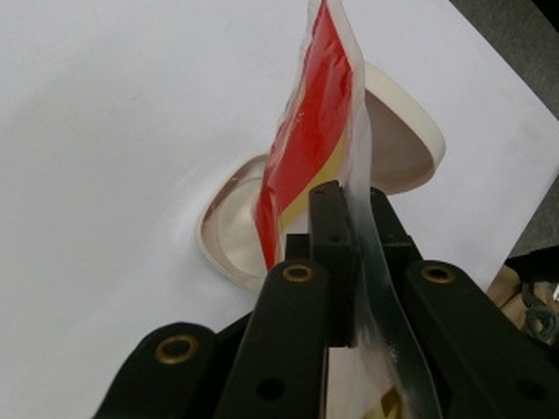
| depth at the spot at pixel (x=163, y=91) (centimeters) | 30.4 |
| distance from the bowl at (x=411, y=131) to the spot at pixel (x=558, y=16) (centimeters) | 129.7 |
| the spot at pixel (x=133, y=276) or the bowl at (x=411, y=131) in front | bowl at (x=411, y=131) |
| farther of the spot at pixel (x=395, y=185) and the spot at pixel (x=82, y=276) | spot at pixel (x=82, y=276) |
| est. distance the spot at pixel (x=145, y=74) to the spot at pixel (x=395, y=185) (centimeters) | 22.1 |
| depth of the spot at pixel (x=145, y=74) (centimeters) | 30.2 |
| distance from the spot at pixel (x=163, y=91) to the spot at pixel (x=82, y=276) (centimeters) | 15.1 |
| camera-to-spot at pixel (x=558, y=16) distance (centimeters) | 105.0 |
